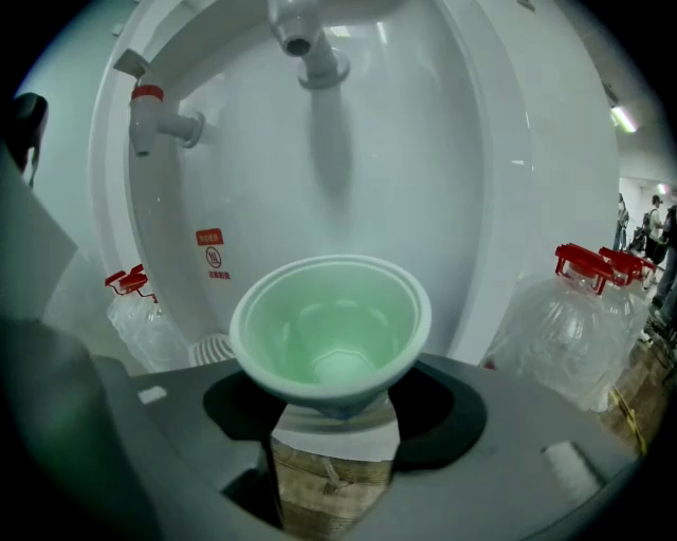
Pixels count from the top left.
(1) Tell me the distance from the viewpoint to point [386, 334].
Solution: Approximately 8.6 cm.
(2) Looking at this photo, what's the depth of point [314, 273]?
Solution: Roughly 9.4 cm from the viewpoint.
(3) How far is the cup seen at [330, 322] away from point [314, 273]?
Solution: They're about 3.4 cm apart.
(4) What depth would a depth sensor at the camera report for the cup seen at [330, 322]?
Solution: Around 9.9 cm.
